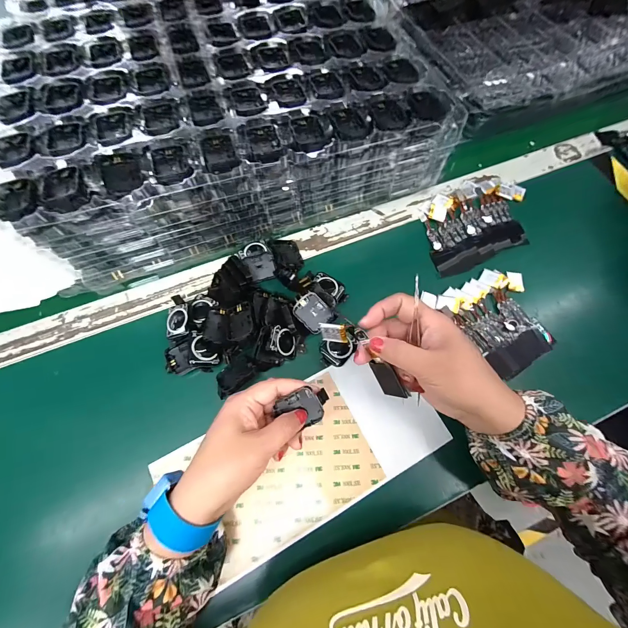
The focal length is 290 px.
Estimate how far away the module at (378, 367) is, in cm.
25.7
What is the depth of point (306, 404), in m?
0.251
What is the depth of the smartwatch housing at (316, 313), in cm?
32.4
